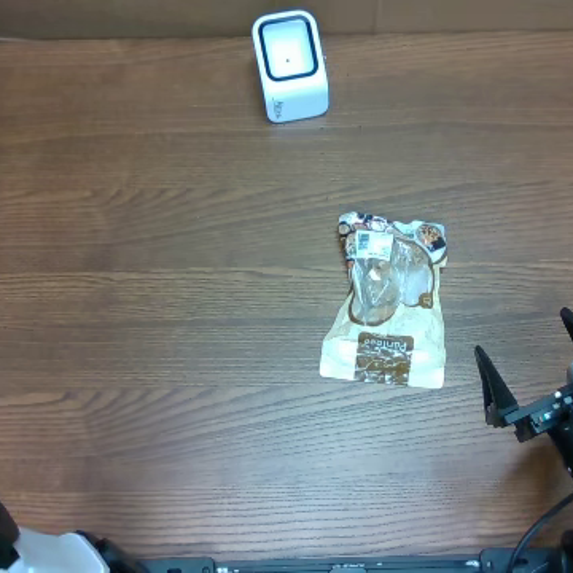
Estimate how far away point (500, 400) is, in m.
0.688
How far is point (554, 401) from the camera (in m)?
0.679
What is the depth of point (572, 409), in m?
0.677
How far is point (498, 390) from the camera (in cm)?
69.5
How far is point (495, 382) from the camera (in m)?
0.701
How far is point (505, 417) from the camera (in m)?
0.679
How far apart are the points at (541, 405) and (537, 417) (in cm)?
1.3
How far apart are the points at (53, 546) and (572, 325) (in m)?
0.533
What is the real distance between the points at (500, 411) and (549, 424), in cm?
4.6
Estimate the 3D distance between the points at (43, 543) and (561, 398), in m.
0.475
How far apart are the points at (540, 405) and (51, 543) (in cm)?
45.4
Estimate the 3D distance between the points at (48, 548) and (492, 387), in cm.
42.2
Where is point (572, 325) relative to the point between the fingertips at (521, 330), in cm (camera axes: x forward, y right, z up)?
0.0, 5.2, 0.5
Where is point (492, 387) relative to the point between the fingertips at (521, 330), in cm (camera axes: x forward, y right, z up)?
-4.1, -3.9, -5.3
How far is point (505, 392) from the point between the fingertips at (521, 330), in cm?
7.9
